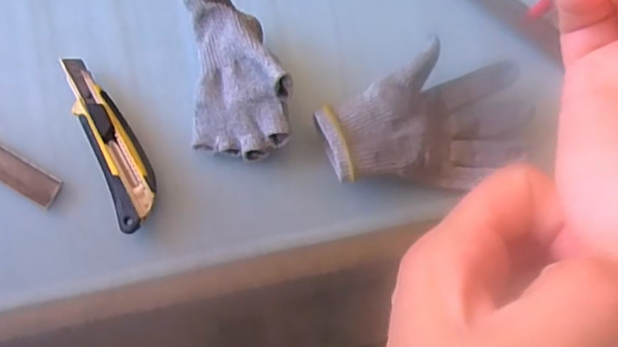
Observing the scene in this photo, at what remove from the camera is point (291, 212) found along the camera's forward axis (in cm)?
52.1

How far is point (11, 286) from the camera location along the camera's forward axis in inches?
19.27

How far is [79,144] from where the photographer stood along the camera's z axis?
499 mm

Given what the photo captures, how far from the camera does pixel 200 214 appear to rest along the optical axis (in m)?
0.51

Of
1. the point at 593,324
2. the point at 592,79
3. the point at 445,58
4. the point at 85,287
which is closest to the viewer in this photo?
the point at 593,324

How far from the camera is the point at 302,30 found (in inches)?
22.67

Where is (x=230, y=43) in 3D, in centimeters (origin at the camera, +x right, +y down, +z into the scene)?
(-6.9, -11.1, 50.6)

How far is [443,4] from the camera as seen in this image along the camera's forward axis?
1.931 feet

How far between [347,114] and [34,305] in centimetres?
31.8

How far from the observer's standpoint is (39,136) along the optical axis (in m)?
0.51

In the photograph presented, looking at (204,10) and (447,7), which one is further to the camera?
(447,7)

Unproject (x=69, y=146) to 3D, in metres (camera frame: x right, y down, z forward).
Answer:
(-0.213, -0.024, 0.502)

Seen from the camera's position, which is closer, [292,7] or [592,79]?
[592,79]

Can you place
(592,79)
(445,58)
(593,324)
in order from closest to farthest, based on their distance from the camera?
(593,324), (592,79), (445,58)

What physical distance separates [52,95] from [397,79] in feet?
1.03

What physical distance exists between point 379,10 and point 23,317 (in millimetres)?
436

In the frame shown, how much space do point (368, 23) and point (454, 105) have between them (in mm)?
121

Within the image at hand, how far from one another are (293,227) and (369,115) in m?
0.12

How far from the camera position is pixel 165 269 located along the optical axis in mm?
492

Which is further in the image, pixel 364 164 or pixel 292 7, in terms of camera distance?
pixel 292 7

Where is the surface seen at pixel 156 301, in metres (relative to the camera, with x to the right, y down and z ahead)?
(-0.130, 0.109, 0.484)

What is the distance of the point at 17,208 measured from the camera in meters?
0.49

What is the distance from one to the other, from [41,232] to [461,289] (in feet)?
1.40
